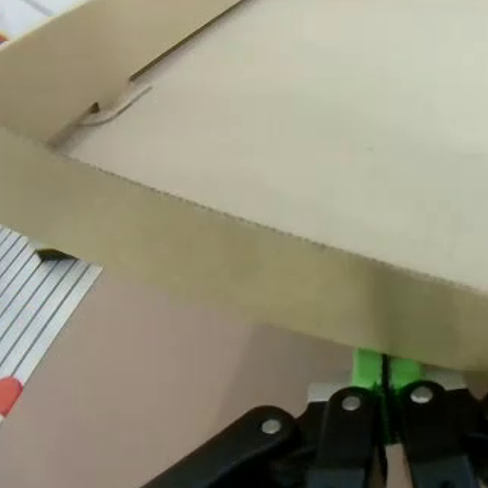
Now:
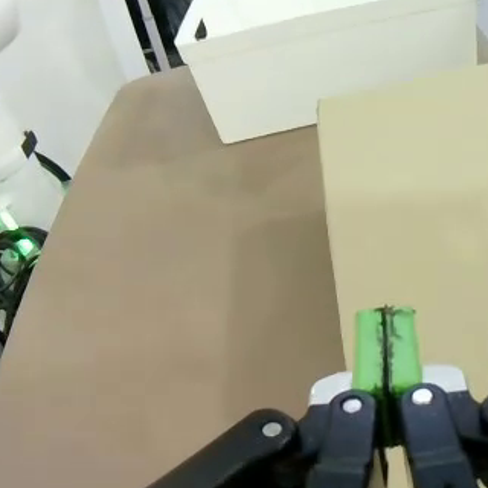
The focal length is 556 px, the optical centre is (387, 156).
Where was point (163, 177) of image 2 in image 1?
hidden
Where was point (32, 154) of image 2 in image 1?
hidden
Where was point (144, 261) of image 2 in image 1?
hidden
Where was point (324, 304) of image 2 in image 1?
out of view
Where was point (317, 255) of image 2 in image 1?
out of view
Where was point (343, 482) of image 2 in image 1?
on the gripper
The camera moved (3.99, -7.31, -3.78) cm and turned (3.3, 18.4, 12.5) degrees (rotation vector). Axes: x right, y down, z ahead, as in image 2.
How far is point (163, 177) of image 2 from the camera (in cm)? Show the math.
Match in image 1: hidden, so can't triangulate
Estimated depth ≈ 62.5 cm
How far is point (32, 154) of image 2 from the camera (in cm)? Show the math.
Match in image 1: hidden, so can't triangulate
Estimated depth ≈ 74.3 cm
